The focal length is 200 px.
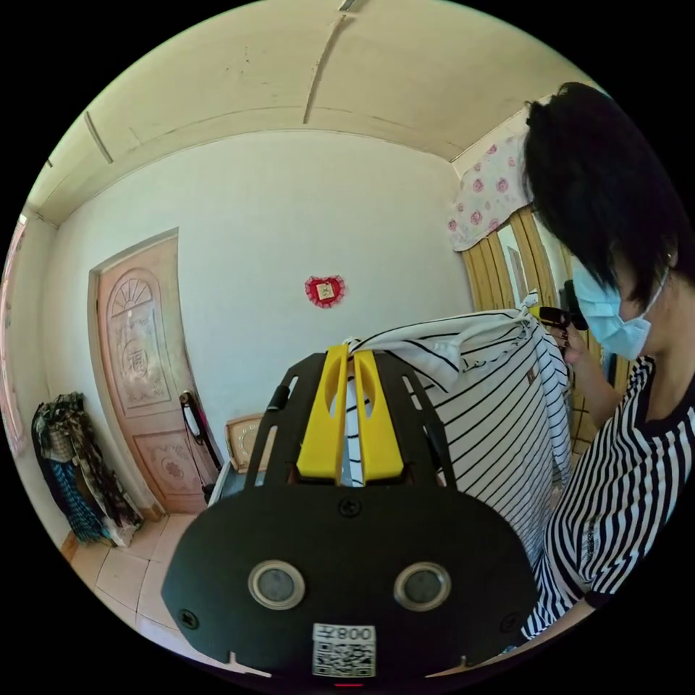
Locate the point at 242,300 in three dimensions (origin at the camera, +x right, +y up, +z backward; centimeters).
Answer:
(-79.2, 39.4, -134.2)

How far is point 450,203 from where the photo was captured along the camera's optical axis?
1.82 m

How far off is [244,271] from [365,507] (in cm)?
164.4

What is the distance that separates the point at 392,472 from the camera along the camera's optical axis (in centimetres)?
6.1

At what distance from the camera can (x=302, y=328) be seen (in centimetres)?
149.3

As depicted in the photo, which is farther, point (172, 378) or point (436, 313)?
point (436, 313)

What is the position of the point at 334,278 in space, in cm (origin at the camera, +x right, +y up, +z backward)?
(-12.3, 59.4, -153.8)

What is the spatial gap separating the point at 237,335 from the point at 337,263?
0.95m

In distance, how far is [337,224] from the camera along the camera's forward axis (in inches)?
59.33

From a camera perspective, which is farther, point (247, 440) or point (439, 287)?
point (439, 287)

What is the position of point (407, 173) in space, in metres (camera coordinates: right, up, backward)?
(0.623, 1.978, -1.662)

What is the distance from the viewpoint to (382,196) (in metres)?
1.60

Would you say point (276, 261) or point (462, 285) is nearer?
point (276, 261)

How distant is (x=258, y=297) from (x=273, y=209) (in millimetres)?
760

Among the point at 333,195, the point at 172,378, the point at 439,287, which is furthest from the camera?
the point at 439,287

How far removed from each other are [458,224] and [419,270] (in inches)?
28.76

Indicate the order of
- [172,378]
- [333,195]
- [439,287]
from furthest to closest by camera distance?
1. [439,287]
2. [333,195]
3. [172,378]

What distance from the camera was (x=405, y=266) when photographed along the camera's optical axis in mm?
1715

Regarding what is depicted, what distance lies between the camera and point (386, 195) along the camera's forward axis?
1613 mm

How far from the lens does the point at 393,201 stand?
164.1 cm

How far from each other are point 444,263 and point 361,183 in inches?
45.38

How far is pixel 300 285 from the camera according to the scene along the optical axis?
4.803 feet

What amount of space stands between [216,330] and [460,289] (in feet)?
7.59
